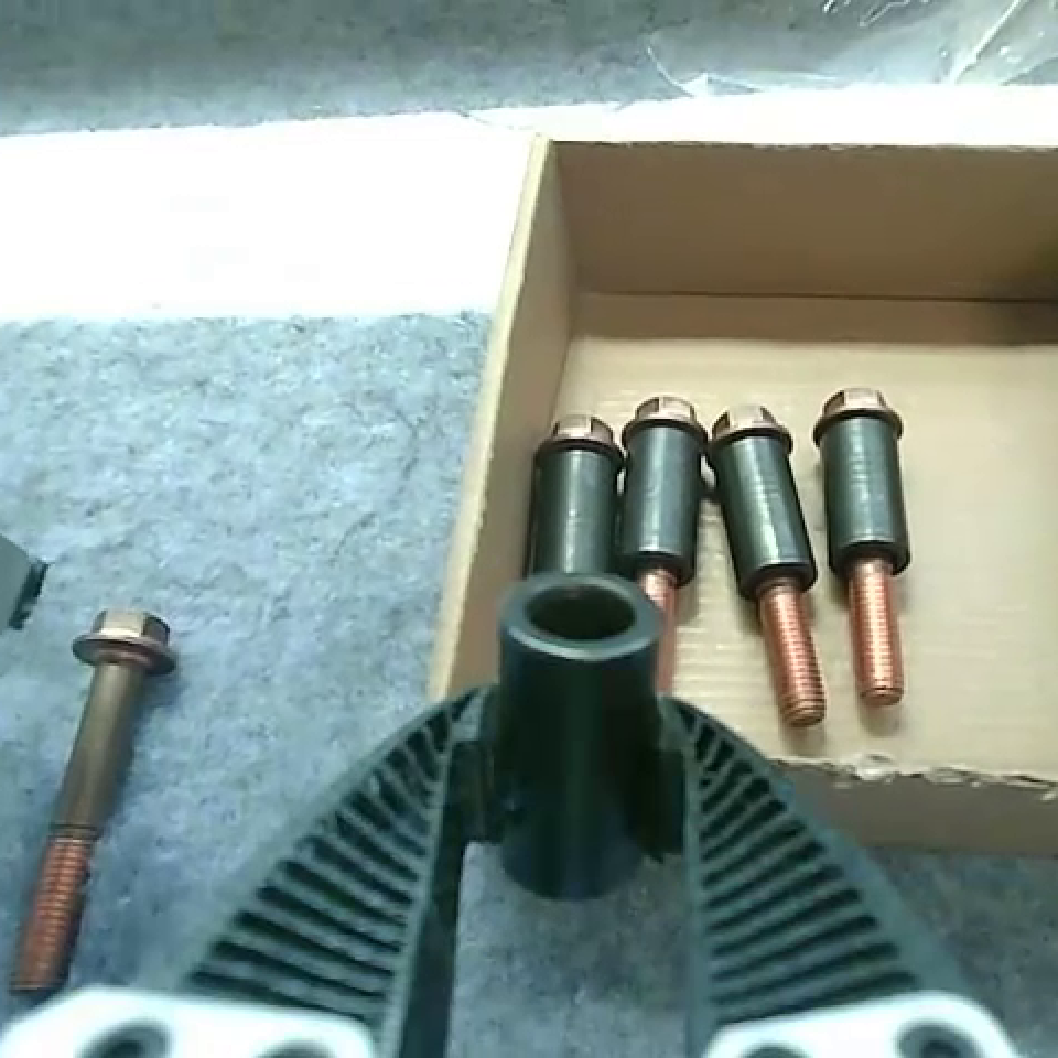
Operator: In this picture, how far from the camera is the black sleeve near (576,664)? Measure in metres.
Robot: In this image, the depth of the black sleeve near (576,664) is roughly 0.104 metres.
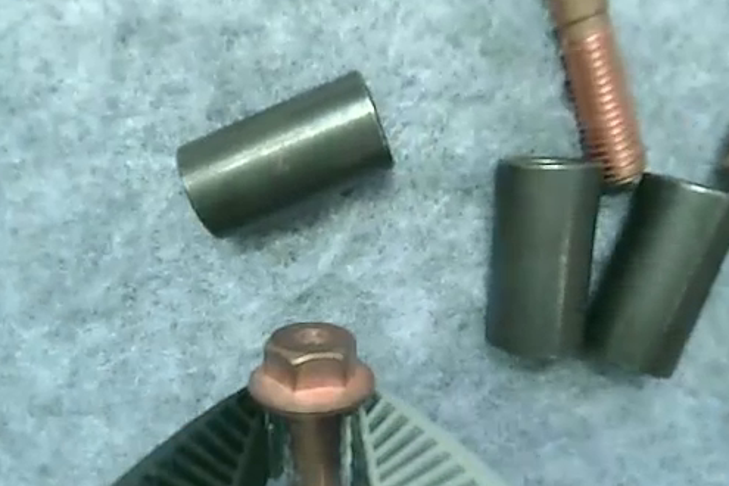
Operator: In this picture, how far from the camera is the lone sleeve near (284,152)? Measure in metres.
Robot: In this image, the depth of the lone sleeve near (284,152) is roughly 0.110 metres.
